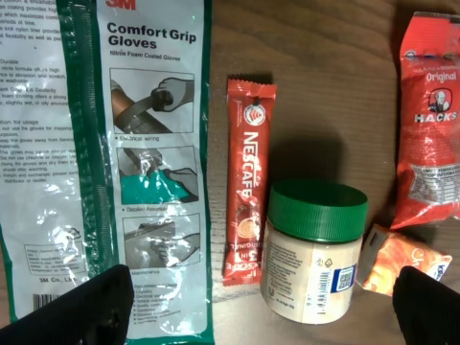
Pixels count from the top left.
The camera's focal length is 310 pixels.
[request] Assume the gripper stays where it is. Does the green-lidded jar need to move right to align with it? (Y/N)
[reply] N
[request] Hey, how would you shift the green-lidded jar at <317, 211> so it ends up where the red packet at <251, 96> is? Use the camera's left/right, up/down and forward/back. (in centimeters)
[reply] 3.9 centimetres left; 7.4 centimetres up; 2.8 centimetres forward
